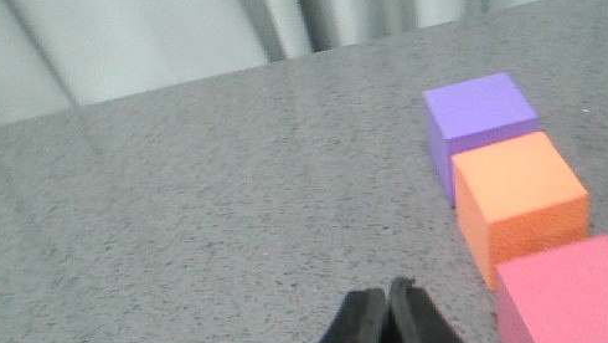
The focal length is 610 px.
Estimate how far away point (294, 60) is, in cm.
62.4
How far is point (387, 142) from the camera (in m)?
0.493
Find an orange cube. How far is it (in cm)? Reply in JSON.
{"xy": [521, 199], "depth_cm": 33.3}
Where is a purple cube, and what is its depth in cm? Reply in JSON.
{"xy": [477, 112], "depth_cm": 40.3}
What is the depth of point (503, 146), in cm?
37.0
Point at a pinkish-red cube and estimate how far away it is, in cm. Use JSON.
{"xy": [587, 333], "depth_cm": 26.4}
